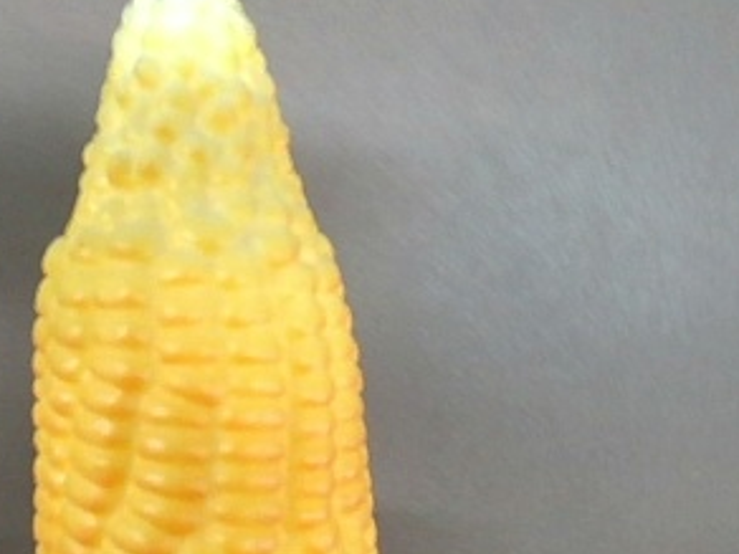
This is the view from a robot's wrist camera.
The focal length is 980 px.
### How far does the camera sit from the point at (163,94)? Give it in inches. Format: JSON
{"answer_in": 4.7}

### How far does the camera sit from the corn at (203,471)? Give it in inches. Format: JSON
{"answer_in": 4.5}

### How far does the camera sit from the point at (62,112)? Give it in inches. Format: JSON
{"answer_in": 7.6}

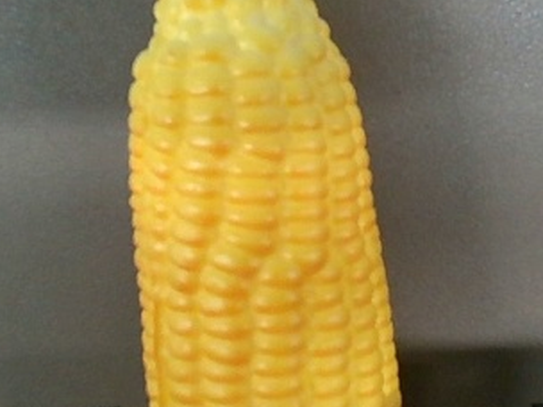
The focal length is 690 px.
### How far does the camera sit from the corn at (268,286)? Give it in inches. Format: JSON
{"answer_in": 4.4}

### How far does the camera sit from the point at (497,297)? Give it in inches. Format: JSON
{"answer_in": 5.9}

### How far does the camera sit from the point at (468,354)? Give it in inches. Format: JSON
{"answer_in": 6.1}

